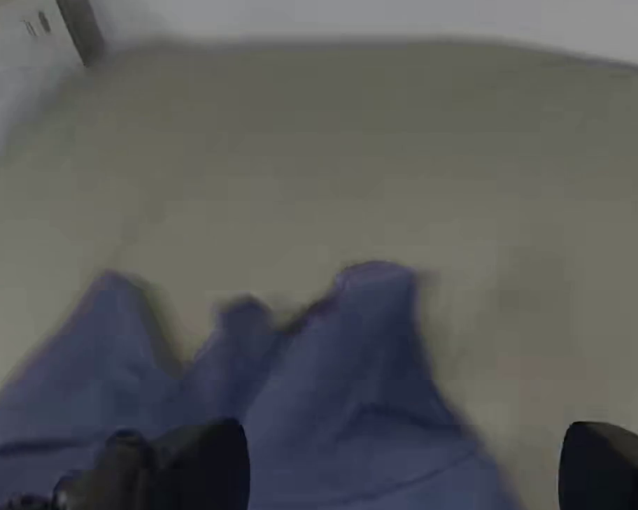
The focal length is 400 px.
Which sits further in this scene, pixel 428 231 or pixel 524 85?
pixel 524 85

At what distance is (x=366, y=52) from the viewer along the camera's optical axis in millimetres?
606

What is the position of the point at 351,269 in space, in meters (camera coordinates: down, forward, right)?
(0.011, 0.305, 0.025)

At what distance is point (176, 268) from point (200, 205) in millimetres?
83

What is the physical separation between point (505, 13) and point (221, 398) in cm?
70.5

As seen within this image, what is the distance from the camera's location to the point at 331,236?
0.34 meters

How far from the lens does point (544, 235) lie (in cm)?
28.6

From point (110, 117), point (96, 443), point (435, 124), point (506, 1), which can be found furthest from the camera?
point (110, 117)

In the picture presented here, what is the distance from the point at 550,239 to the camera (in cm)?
28.3

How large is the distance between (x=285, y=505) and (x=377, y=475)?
5.7 cm

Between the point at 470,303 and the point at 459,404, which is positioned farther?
the point at 470,303

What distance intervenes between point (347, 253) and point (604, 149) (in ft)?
0.98

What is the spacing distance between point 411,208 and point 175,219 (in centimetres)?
24.1

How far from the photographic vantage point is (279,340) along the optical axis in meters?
0.27

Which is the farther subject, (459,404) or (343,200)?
(343,200)

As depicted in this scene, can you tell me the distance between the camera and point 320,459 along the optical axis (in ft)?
0.70

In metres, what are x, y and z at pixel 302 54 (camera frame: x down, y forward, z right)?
(-0.357, 0.660, -0.042)

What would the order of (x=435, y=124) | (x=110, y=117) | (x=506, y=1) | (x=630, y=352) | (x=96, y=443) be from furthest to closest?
(x=110, y=117) → (x=506, y=1) → (x=435, y=124) → (x=96, y=443) → (x=630, y=352)

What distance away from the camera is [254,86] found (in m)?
0.59

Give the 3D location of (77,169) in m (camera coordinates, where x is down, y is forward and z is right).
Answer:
(-0.127, 0.555, -0.386)

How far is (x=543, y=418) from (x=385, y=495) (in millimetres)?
106

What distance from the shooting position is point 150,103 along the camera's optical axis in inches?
25.84

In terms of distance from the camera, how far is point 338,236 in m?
0.34
